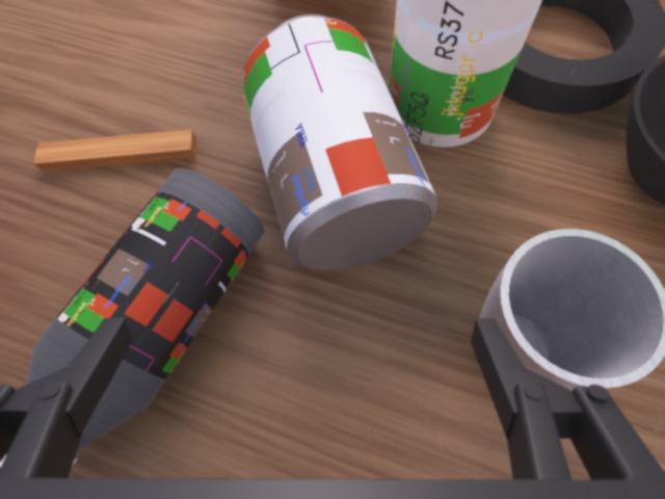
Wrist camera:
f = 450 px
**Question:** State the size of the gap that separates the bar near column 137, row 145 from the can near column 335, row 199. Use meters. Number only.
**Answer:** 0.043

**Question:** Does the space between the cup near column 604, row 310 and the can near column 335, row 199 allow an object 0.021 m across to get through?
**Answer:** yes

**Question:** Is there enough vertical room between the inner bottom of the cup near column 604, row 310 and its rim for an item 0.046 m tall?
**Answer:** yes

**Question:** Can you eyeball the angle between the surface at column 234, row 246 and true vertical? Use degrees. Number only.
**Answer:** 21

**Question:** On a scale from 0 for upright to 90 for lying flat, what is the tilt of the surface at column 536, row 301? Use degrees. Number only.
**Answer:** 10

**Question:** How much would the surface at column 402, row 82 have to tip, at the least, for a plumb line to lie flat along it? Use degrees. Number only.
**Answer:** 0

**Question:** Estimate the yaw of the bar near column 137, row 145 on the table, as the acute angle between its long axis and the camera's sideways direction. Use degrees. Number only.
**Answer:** 4

